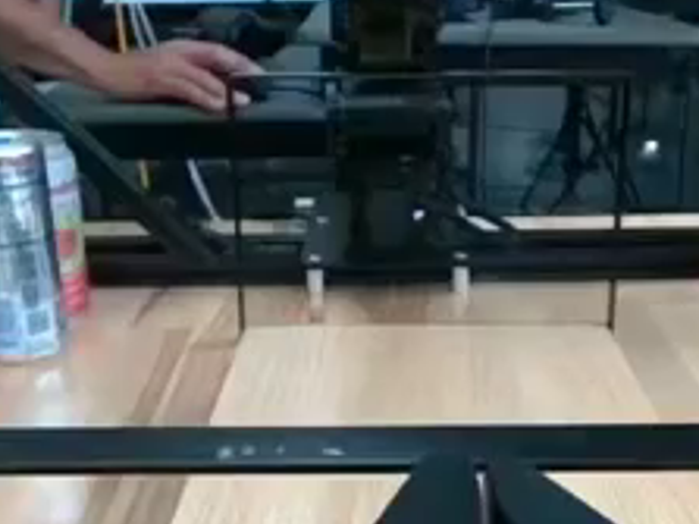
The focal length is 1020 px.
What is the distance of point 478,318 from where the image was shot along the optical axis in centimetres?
69.2

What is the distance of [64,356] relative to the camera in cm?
64.7

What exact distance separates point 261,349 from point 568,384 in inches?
7.62

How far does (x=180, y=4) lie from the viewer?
341.8cm

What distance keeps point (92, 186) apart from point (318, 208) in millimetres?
176

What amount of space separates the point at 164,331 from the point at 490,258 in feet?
0.83

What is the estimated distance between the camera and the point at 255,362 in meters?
0.63

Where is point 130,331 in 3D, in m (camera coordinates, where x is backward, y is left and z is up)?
(-0.687, 0.146, -0.047)

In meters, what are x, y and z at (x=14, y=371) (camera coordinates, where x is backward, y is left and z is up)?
(-0.621, 0.202, -0.067)

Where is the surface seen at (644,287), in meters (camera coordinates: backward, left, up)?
(-0.746, -0.220, -0.019)

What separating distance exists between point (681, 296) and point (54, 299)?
430 mm

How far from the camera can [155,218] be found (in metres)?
0.76

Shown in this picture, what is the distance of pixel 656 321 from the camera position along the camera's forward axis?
67.5cm

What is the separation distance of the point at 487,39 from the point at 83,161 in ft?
1.76

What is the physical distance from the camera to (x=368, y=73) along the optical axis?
71.6cm

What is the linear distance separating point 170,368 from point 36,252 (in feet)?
0.35

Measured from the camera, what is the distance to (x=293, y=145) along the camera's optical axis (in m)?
1.16

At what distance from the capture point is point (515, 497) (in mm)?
89
